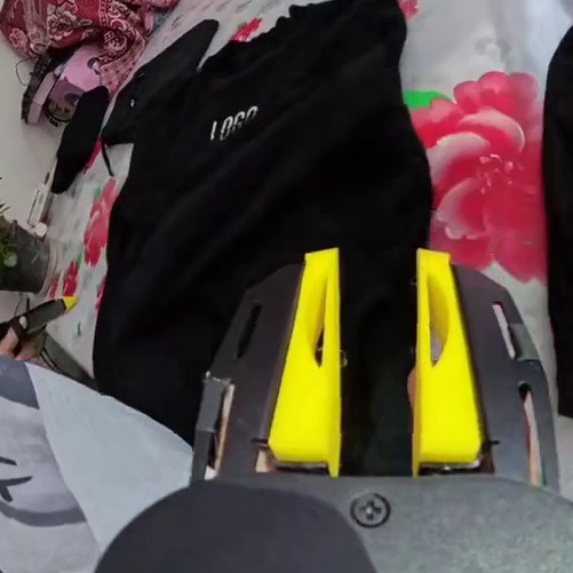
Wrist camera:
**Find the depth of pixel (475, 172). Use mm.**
214 mm

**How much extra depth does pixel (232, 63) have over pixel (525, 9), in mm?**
260 mm

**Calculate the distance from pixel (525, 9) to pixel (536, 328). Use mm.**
337 mm

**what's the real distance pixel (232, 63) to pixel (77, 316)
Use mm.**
605 mm

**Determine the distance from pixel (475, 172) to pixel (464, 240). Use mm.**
60 mm

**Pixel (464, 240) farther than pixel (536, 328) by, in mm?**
41 mm

